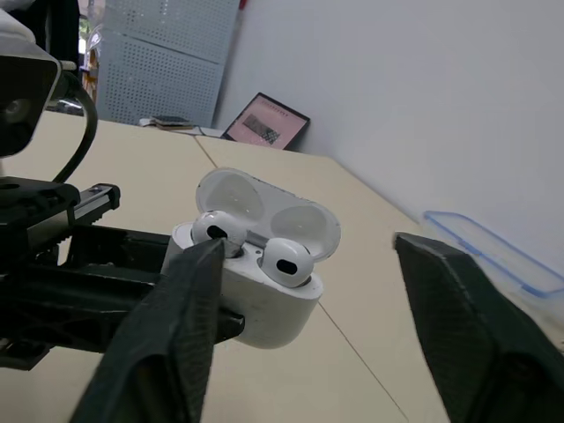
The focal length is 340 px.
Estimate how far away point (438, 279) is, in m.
0.075
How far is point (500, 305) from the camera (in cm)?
6.4
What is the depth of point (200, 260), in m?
0.081
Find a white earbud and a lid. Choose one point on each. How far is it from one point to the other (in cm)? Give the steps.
White earbud: at (296, 264), depth ≈ 11.7 cm
Lid: at (273, 213), depth ≈ 12.8 cm
Gap in the image plane ≈ 1.9 cm
Depth gap = 12.8 - 11.7 = 1.1 cm
Straight-line distance = sqrt(gap in the image plane^2 + depth gap^2) = sqrt(1.9^2 + 1.1^2) = 2.2 cm
